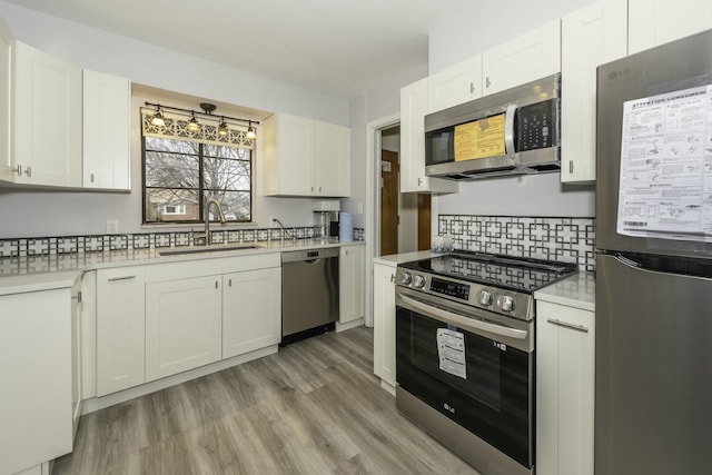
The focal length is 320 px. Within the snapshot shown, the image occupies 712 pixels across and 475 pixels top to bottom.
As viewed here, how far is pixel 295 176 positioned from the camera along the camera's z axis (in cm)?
325

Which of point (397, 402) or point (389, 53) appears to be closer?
point (397, 402)

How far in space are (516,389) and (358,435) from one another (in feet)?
3.08

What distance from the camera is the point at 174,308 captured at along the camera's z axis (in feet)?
7.48

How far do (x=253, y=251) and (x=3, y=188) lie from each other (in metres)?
1.66

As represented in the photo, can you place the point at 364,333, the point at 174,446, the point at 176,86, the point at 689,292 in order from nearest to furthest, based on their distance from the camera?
the point at 689,292 → the point at 174,446 → the point at 176,86 → the point at 364,333

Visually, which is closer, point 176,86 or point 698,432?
point 698,432

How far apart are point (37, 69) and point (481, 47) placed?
2.73 m

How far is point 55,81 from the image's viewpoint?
1948 millimetres

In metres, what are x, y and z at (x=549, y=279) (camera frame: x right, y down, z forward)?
(0.92, 0.20, 1.52)

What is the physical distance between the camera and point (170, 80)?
104 inches

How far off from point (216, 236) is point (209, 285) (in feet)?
2.57

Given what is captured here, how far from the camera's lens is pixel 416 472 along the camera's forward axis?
5.08 feet

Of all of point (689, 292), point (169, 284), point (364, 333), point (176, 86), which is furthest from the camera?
point (364, 333)

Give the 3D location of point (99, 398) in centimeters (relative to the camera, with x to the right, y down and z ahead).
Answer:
(-165, 104, 204)

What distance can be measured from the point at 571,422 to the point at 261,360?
224cm

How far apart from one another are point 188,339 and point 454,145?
90.7 inches

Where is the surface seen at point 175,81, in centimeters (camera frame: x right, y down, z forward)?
(-152, -131, 266)

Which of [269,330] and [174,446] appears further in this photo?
[269,330]

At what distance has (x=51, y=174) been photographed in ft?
6.39

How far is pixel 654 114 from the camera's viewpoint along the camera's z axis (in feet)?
3.21

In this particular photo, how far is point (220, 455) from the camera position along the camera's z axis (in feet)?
5.42

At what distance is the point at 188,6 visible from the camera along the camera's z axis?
208 cm
